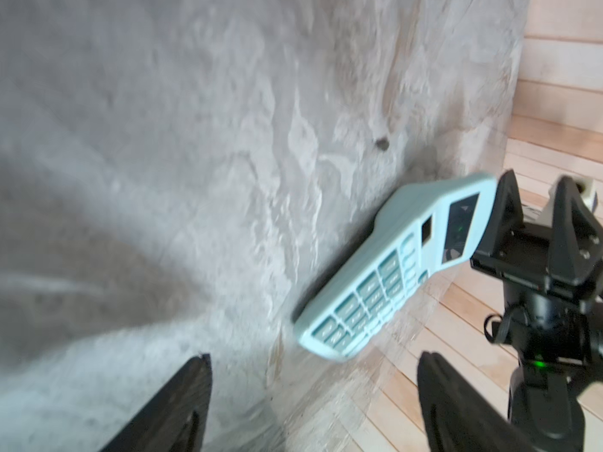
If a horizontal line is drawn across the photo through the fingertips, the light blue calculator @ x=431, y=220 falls above it.
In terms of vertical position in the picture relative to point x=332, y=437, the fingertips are further up.
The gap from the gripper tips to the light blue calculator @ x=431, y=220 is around 11 cm.
